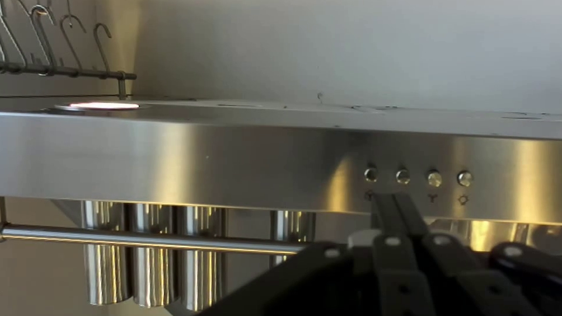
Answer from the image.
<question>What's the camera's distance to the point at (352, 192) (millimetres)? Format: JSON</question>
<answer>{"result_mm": 237}</answer>
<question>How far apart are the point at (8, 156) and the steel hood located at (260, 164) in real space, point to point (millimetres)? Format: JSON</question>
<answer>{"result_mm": 142}</answer>
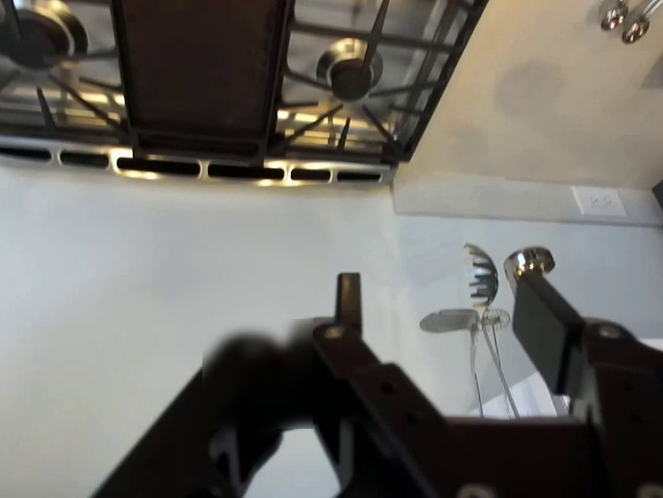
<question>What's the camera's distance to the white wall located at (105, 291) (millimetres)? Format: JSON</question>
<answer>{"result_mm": 802}</answer>
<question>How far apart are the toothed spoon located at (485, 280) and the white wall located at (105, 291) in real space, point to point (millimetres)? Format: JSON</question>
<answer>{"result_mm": 576}</answer>
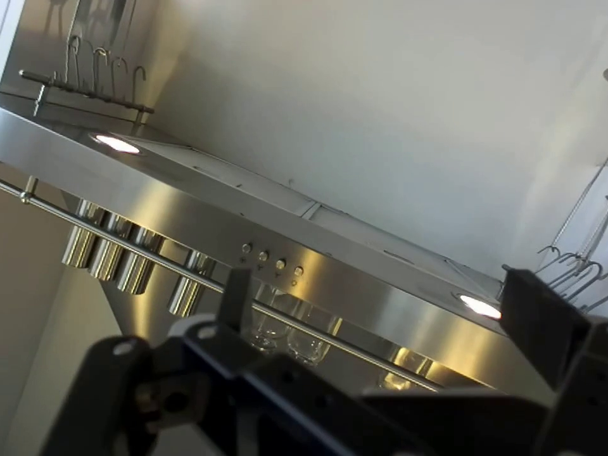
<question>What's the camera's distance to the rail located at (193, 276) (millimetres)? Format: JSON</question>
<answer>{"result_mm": 452}</answer>
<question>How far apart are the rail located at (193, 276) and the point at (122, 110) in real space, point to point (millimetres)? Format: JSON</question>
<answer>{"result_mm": 457}</answer>
